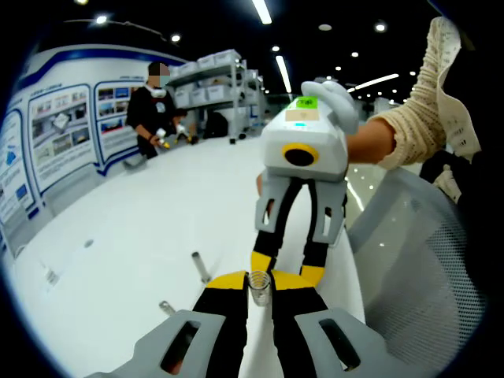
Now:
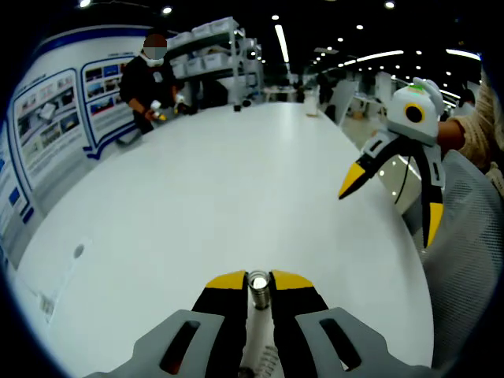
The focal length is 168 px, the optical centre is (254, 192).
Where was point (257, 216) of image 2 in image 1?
[220, 226]
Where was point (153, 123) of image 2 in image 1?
[157, 149]
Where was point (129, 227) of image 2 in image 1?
[131, 228]
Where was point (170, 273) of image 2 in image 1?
[155, 256]
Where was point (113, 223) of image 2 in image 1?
[119, 225]
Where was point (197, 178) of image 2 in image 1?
[185, 199]
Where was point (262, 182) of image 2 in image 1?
[231, 204]
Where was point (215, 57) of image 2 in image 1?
[218, 88]
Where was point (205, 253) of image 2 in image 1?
[179, 246]
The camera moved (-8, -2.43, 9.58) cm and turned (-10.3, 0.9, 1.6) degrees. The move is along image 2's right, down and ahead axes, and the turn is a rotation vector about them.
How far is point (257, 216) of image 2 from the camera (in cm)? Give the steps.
Match in image 1: (220, 226)
Lens distortion: small
Corrected for the turn = (220, 226) rotated by (10.3, -0.9, -1.6) degrees = (218, 196)
Shift in x = 218 − 257 = -39 px
Pixels from centre = 218 − 254 = -36 px
Depth = (focal length × move right − pixels from centre × move ahead) ÷ shift = (168 × (-8) − (-36) × 9.58) ÷ (-39) = (-1344 − (-344.88)) ÷ (-39) = -999.12 ÷ (-39) = 25.6 cm
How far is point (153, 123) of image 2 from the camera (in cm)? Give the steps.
Match in image 1: (157, 149)
Lens distortion: too large to triangulate
Depth ≈ 101.5 cm
